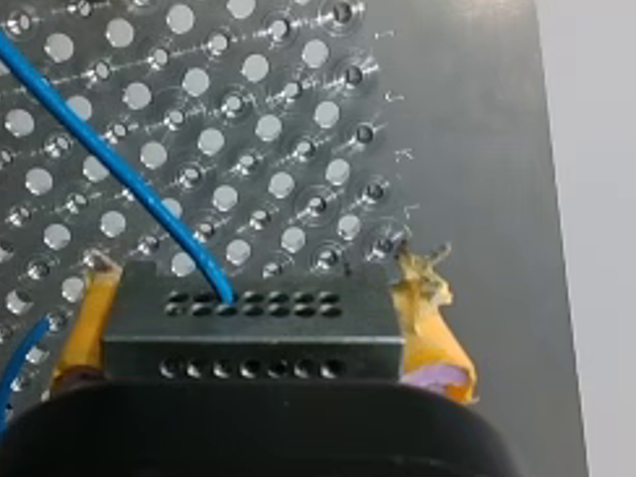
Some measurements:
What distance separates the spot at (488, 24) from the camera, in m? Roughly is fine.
The spot at (488, 24) sits about 0.29 m away.
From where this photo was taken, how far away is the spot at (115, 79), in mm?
Estimated at 281 mm.
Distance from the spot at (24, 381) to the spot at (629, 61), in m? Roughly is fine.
0.27 m
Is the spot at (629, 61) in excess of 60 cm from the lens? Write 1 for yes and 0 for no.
0
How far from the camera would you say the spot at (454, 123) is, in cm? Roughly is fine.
About 30 cm.
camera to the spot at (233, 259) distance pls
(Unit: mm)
303 mm, roughly.
